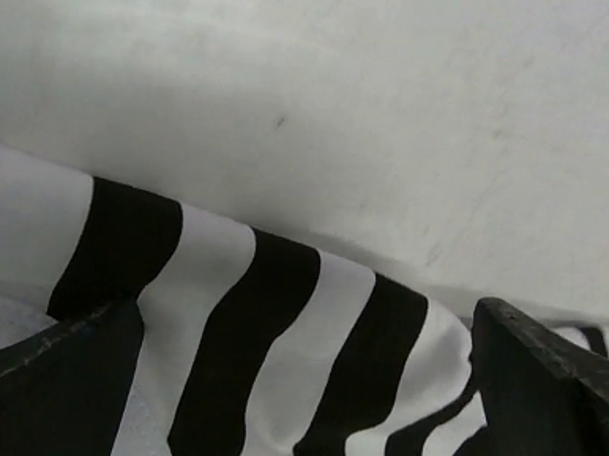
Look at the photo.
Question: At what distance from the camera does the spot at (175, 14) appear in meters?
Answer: 0.133

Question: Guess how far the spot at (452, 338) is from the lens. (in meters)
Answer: 0.195

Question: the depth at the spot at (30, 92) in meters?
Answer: 0.126

